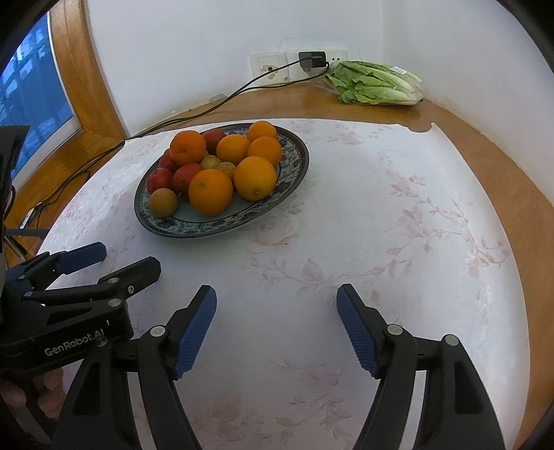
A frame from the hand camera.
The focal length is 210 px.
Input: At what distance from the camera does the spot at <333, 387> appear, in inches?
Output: 3.5 in
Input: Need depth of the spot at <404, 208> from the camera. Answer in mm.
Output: 155 mm
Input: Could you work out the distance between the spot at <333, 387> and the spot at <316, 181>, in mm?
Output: 162 mm
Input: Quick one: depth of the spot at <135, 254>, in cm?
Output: 15.8 cm
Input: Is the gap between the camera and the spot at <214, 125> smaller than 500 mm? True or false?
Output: True
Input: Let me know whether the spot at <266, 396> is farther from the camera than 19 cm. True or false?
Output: False
